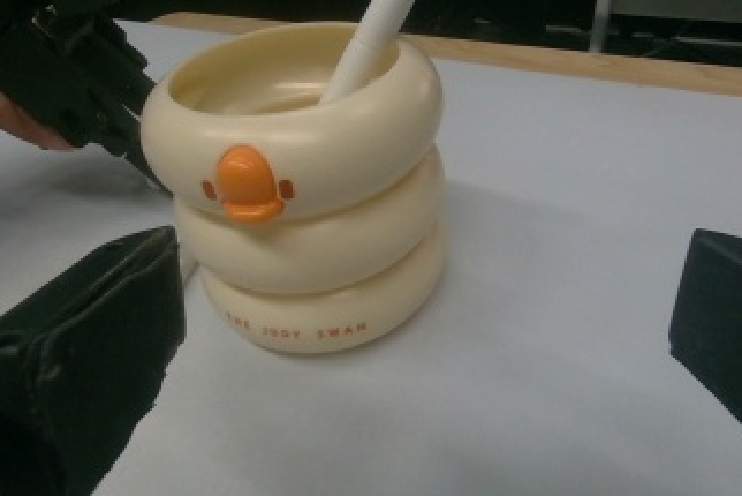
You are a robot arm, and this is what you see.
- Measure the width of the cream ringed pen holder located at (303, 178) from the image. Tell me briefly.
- roughly 90 mm
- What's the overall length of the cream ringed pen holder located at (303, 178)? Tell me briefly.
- It measures roughly 127 mm.
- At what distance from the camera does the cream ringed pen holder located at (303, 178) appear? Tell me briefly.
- Estimated at 137 mm.
